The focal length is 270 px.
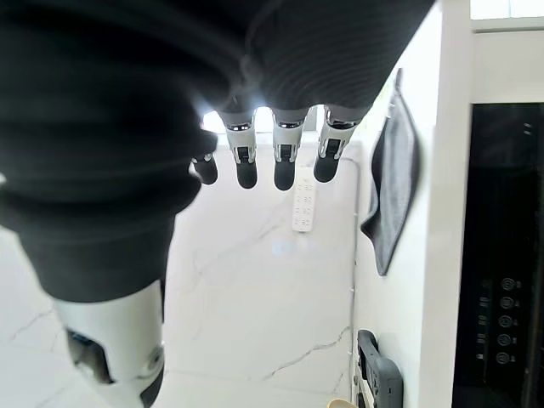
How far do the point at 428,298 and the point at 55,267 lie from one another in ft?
1.373

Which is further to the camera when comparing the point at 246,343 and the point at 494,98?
the point at 246,343

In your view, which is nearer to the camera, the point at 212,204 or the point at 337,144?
the point at 337,144

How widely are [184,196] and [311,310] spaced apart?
0.924 metres

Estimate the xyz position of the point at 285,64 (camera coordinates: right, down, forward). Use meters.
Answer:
(0.007, -0.042, 0.072)

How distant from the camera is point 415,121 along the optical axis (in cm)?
43.7

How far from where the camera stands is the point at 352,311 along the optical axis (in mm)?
886

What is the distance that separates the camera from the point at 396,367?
435 mm

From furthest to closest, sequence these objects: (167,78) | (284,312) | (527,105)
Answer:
(284,312), (527,105), (167,78)

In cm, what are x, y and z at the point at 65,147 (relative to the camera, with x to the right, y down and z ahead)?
(-3.5, -1.3, 4.8)

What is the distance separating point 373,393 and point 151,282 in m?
0.548

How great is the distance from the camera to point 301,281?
0.924m

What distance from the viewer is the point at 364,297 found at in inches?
31.07

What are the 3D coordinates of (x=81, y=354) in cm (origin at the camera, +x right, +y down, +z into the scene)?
(-4.8, 3.6, 7.2)

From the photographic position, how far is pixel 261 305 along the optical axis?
0.953 meters

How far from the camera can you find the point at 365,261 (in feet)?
2.647

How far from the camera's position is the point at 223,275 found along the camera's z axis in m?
0.982

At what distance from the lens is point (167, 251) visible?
7.8 cm

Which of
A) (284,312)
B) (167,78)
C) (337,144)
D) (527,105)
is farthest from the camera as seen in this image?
(284,312)

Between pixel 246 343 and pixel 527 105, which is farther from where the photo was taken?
pixel 246 343

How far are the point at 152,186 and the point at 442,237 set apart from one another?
1.306 feet

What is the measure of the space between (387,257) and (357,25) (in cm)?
54.1

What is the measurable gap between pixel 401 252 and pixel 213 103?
482 mm
